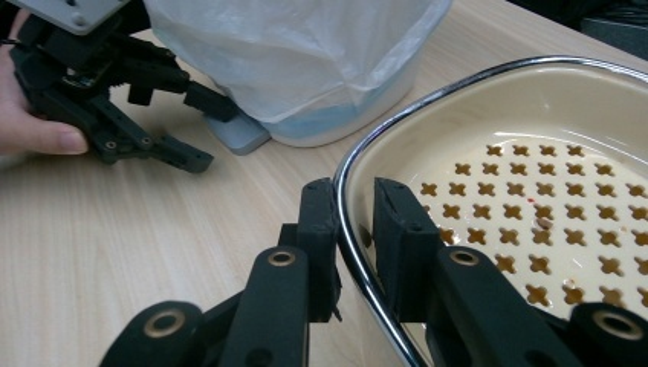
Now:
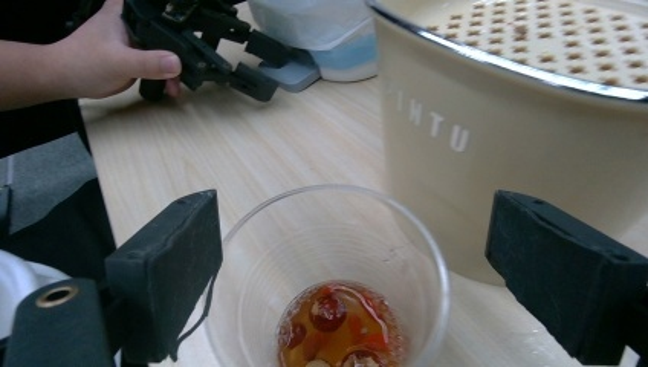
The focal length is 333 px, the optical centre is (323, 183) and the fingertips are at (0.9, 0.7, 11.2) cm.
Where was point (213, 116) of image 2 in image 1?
[142, 180]
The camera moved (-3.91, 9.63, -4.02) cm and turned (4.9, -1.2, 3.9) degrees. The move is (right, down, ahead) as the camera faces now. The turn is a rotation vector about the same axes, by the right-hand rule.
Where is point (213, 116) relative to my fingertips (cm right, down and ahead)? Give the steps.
Match in image 1: (142, 180)
Lens distortion: small
Without the rotation = (142, 180) rotated by (-4.9, 1.2, -3.9) degrees = (151, 220)
Shift in y = 220 - 116 = 104 px
Pixels from centre = 220 - 183 = 37 px
Depth = (focal length * move down - pixels from centre * move ahead) / shift = (333 * 9.63 - 37 * (-4.02)) / 104 = (3206.79 - (-148.74)) / 104 = 3355.53 / 104 = 32.3 cm
Right of the camera = (x - centre x) * depth / focal length = (213 - 323) * 32.3 / 333 = -10.7 cm
Down from the camera = (y - centre y) * depth / focal length = (116 - 183) * 32.3 / 333 = -6.5 cm
From the fingertips = (right, down, depth) - fingertips = (-10.7, -6.5, 32.3) - (0.9, 0.7, 11.2) = (-11.6, -7.2, 21.1) cm
Would closing now pinch that exact spot? no
